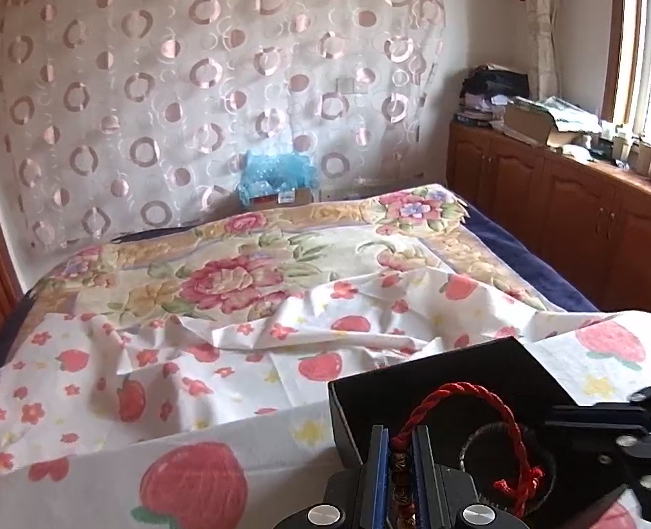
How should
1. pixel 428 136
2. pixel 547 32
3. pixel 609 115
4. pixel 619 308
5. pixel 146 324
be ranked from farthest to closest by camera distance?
pixel 428 136, pixel 547 32, pixel 609 115, pixel 619 308, pixel 146 324

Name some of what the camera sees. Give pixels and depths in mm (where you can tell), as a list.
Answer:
- box (474, 365): 231 mm
- red braided cord bracelet (487, 416)

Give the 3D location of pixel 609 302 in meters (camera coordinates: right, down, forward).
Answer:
(1.076, 0.103, 1.230)

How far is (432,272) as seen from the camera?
850 millimetres

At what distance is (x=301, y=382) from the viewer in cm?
64.2

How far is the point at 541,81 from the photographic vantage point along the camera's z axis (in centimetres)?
167.8

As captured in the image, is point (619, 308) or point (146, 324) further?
point (619, 308)

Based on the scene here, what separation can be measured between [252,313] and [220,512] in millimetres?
675

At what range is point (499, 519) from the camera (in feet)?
0.20

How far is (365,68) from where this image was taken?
1.83 meters

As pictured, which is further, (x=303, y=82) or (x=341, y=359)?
(x=303, y=82)

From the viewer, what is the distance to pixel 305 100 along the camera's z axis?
187.2 cm

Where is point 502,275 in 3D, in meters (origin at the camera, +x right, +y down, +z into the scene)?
(0.451, 0.019, 0.949)

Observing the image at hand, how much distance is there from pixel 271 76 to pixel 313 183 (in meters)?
0.59

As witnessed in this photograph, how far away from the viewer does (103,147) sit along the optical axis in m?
1.65

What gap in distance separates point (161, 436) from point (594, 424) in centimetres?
56.8

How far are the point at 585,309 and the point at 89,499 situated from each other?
100.7cm

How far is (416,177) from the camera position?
2.17m
